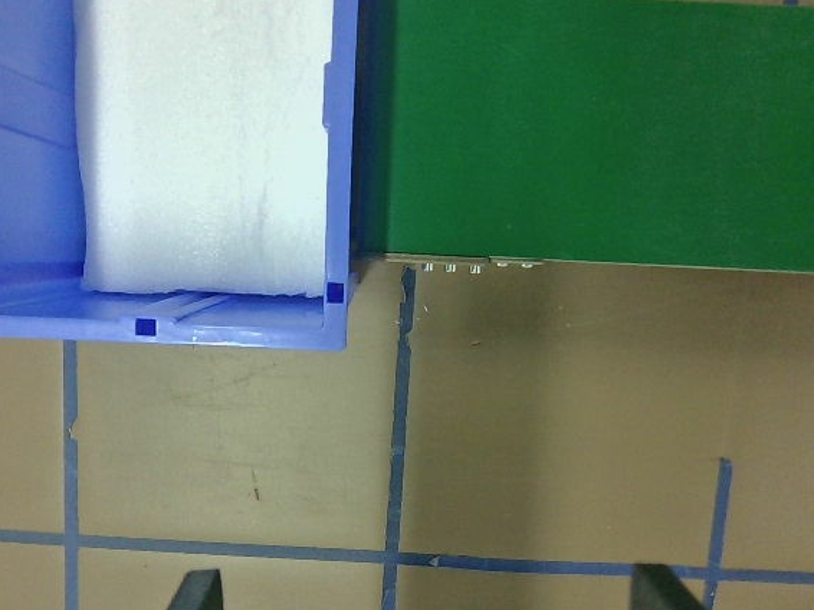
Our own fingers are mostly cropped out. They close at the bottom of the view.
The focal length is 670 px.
> What is the up/down distance the TCP must travel in the tool frame to align with the white foam near (x=207, y=138)? I need it in mm.
157 mm up
> How far must the jaws travel forward to reach the level of the white foam near (x=207, y=138)? I need it in mm.
282 mm
> Which way to the white foam near (x=207, y=138) from the tool tip, left or right?
Left
